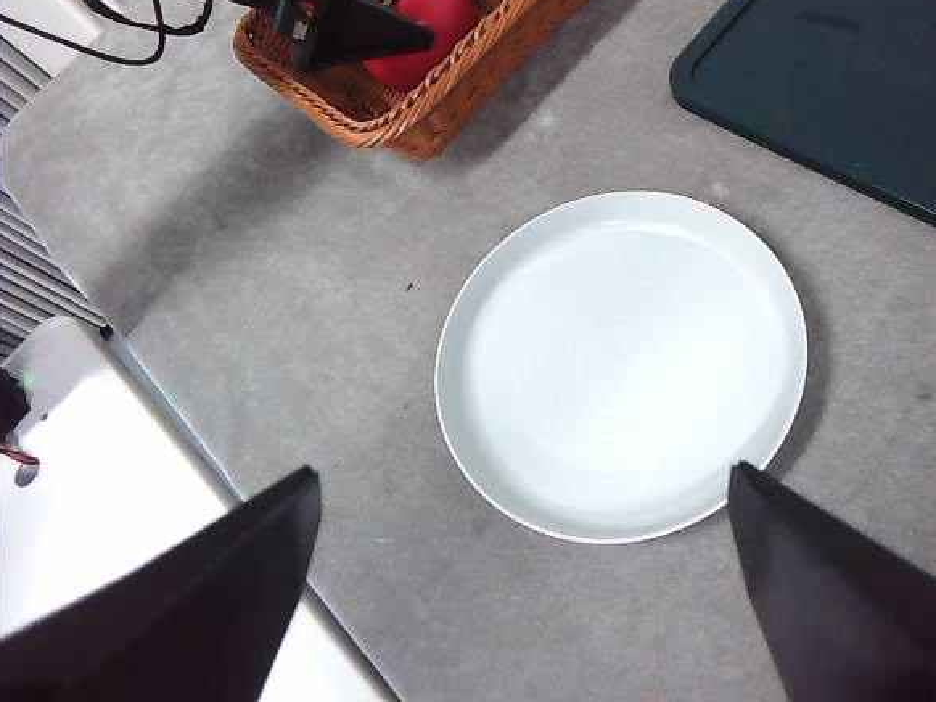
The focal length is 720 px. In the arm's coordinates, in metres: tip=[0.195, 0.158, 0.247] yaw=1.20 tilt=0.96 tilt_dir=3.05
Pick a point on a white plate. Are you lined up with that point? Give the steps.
White plate: at (624, 366)
Going straight down, the gripper lands at: (716, 646)
Gap right in the picture: about -0.027 m
Gap up in the picture: about 0.128 m
Picture right, in the arm's axes = (cos(yaw), sin(yaw)) = (cos(1.20), sin(1.20)) = (0.362, 0.932)
Picture up, in the arm's axes = (-sin(yaw), cos(yaw)) = (-0.932, 0.362)
Move = gap right * picture right + gap up * picture up = -0.027 * (0.362, 0.932) + 0.128 * (-0.932, 0.362) = (-0.129, 0.021) m
Target = tip + move = (0.195, 0.158) + (-0.129, 0.021) = (0.066, 0.179) m
Distance to move = sqrt((-0.129)^2 + 0.021^2) = 0.131 m
Lined up (within 0.02 m)? 0.131 >= 0.02, so no
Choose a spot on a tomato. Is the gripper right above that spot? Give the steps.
Tomato: at (418, 2)
Going straight down, the gripper lands at: (716, 646)
Gap right in the picture: about -0.119 m
Gap up in the picture: about 0.347 m
Picture right, in the arm's axes = (cos(yaw), sin(yaw)) = (cos(1.20), sin(1.20)) = (0.362, 0.932)
Picture up, in the arm's axes = (-sin(yaw), cos(yaw)) = (-0.932, 0.362)
Move = gap right * picture right + gap up * picture up = -0.119 * (0.362, 0.932) + 0.347 * (-0.932, 0.362) = (-0.366, 0.015) m
Target = tip + move = (0.195, 0.158) + (-0.366, 0.015) = (-0.171, 0.173) m
Distance to move = sqrt((-0.366)^2 + 0.015^2) = 0.366 m
Lined up (within 0.02 m)? 0.366 >= 0.02, so no
